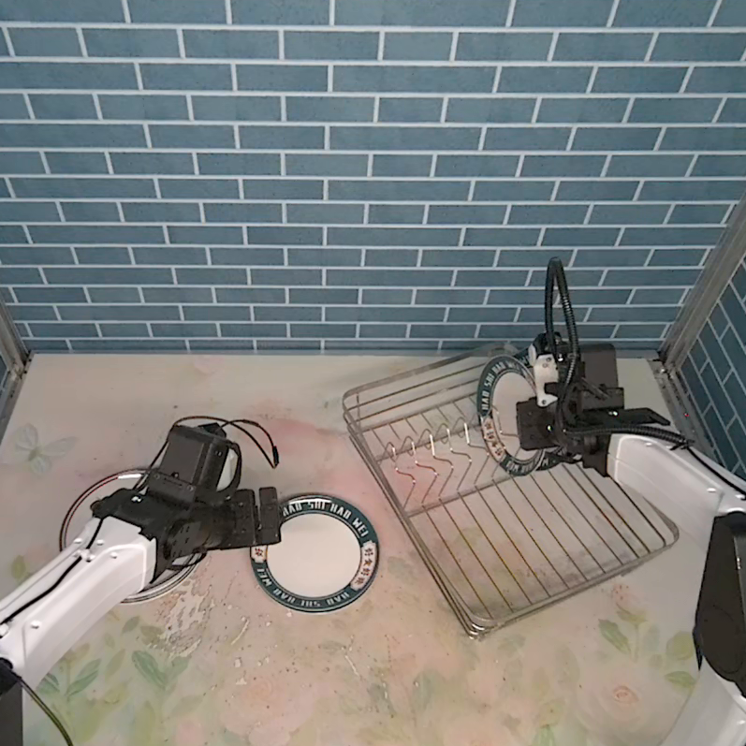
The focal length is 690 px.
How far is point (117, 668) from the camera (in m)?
0.884
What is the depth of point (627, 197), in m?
1.034
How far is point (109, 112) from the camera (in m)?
0.926
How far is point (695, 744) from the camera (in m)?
0.600
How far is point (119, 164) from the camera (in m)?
0.988
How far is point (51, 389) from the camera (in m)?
1.195
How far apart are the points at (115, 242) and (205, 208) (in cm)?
16.3
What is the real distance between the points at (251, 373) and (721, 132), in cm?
79.7
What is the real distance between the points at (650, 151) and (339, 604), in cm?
76.9
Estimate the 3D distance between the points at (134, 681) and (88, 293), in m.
0.642
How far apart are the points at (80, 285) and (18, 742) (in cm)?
85.6
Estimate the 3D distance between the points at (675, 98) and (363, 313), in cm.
54.5
